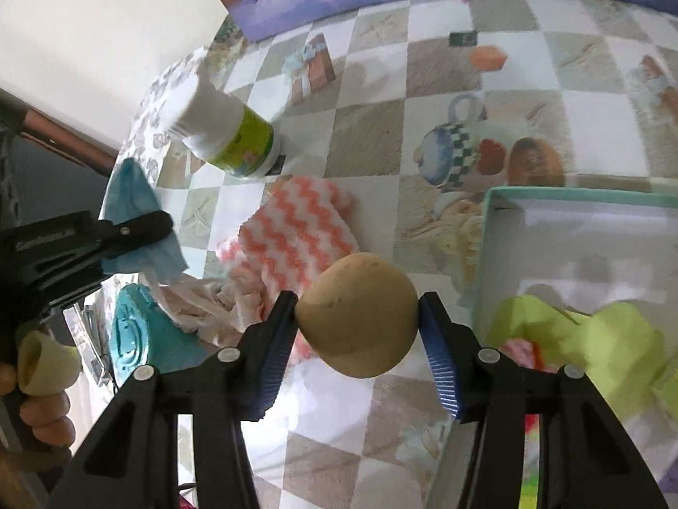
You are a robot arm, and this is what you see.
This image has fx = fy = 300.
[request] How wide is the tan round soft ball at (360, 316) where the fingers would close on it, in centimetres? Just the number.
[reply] 4.7
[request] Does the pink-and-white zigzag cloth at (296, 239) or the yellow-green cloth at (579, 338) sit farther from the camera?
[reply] pink-and-white zigzag cloth
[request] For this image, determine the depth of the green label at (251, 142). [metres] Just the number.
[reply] 0.227
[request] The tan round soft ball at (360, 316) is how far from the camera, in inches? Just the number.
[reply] 4.2
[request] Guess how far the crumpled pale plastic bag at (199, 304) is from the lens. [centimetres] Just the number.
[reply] 18.0
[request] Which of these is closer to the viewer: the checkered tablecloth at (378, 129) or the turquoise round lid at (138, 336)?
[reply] turquoise round lid
